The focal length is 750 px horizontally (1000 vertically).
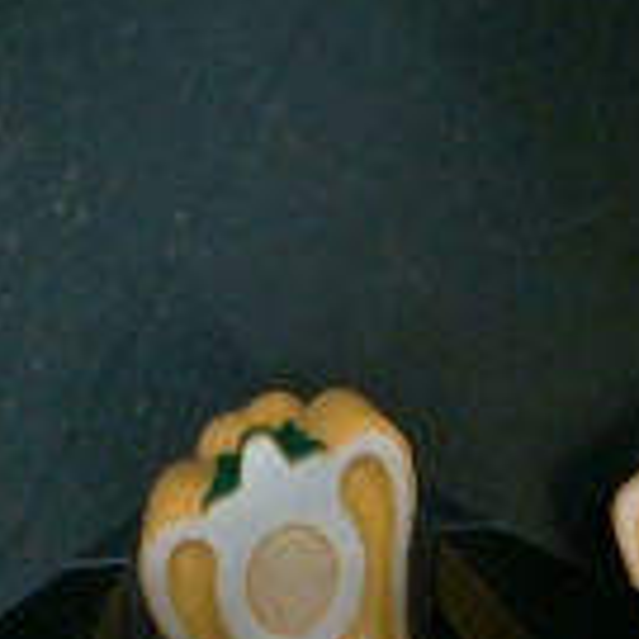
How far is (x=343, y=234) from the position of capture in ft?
0.585

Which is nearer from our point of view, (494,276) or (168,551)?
(168,551)

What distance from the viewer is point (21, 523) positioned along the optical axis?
0.552 feet

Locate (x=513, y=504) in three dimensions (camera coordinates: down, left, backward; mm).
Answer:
(35, -48, -186)

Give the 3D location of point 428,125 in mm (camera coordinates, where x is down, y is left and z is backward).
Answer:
(-34, -25, -181)

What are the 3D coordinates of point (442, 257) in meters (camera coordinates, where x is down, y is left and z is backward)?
(-0.011, -0.029, -0.182)

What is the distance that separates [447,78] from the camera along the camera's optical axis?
0.181 m

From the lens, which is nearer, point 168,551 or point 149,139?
point 168,551

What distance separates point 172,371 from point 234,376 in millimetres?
15

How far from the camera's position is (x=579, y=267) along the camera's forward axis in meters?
0.187

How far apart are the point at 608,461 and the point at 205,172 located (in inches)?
4.41

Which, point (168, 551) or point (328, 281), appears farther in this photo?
point (328, 281)

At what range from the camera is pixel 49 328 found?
0.169 metres

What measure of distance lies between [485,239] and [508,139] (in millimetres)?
18

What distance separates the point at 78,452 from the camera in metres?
0.170

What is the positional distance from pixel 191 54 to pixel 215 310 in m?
0.044

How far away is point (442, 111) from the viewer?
0.594ft

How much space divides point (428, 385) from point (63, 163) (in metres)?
0.094

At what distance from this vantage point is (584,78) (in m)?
0.186

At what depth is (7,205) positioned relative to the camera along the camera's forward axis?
16.7 centimetres

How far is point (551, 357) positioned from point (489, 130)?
0.143 feet
